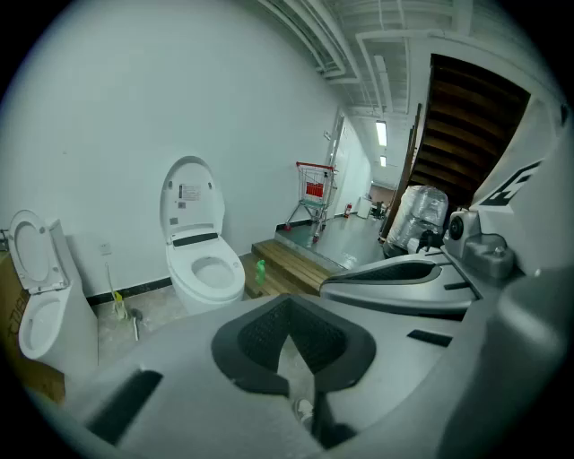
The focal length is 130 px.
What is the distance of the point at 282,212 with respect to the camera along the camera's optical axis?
1.659 m

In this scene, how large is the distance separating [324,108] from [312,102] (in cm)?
31.2

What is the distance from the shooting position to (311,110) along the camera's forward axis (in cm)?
137.8

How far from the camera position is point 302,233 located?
1.854 meters

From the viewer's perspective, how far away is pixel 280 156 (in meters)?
1.316

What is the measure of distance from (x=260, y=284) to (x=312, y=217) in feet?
4.837

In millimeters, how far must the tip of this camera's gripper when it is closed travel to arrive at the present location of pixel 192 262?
804

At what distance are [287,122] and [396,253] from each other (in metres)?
2.132

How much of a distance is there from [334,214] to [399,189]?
1531 millimetres

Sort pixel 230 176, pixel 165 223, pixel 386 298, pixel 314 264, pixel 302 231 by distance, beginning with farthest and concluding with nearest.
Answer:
pixel 302 231 > pixel 314 264 > pixel 230 176 > pixel 165 223 > pixel 386 298

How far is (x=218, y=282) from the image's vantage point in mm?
830

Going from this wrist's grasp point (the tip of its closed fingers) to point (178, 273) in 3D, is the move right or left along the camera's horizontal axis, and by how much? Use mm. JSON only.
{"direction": "left", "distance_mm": 557}

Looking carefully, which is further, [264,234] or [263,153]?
[264,234]

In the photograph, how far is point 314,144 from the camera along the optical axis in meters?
1.670

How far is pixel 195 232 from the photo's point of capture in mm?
784

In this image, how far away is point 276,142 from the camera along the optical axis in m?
1.205

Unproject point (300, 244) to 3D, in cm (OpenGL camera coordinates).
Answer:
(14.9, -19.3, -156.4)

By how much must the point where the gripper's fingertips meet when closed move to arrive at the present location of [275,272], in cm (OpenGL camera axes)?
(-11.9, -38.5, -115.9)

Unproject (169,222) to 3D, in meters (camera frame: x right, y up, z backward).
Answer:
(-0.709, 0.030, -0.670)

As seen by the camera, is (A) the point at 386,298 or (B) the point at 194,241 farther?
(B) the point at 194,241

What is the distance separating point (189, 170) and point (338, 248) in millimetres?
1700

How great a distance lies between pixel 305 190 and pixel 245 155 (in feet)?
2.988

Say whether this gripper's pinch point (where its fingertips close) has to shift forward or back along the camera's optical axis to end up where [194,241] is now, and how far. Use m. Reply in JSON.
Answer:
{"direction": "forward", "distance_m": 0.641}

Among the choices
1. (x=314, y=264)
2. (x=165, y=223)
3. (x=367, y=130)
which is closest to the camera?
(x=165, y=223)

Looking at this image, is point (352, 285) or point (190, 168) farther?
point (190, 168)

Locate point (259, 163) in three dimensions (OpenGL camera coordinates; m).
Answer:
(-0.253, 0.591, -1.162)

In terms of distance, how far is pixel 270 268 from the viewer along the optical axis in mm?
1316
